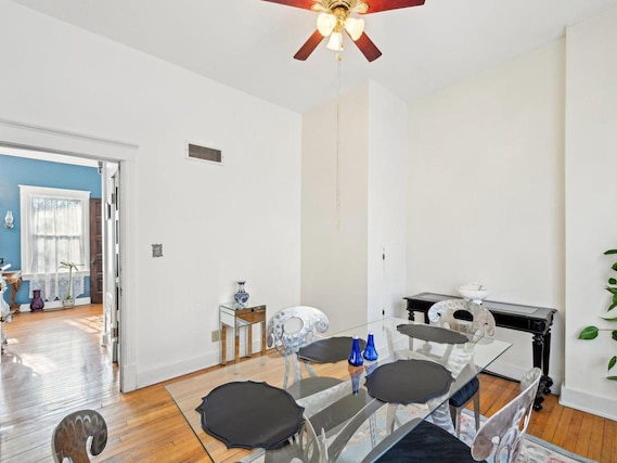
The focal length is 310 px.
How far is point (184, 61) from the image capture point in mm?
3080

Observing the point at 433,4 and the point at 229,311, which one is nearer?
the point at 433,4

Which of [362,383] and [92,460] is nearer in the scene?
[362,383]

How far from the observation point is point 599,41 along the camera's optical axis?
7.62 feet

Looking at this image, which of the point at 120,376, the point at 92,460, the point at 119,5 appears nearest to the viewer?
the point at 92,460

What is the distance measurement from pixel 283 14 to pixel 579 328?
11.3 feet

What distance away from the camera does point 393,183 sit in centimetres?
365

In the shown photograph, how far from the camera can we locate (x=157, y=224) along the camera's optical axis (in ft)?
10.1

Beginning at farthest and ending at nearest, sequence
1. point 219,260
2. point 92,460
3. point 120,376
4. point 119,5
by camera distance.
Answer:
point 219,260 > point 120,376 > point 119,5 > point 92,460

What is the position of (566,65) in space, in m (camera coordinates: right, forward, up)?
(2.20, 2.50, 1.41)

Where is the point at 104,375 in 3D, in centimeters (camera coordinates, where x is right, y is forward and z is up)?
(-207, 321, -147)

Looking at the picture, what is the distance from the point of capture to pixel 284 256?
4.09 meters

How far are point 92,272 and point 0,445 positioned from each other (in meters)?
5.38

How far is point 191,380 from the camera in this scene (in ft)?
5.41

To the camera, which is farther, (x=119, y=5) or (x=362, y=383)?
(x=119, y=5)

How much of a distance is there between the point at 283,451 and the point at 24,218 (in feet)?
24.5

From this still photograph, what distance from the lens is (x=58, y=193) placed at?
6.53 m

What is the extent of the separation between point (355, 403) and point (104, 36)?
3.46 metres

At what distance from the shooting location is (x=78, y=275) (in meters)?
6.68

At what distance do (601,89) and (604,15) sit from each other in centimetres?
57

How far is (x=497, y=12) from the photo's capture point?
233 centimetres

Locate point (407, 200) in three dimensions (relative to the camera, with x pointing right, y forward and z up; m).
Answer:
(1.26, 3.82, 0.40)

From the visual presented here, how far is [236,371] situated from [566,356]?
2.64 metres
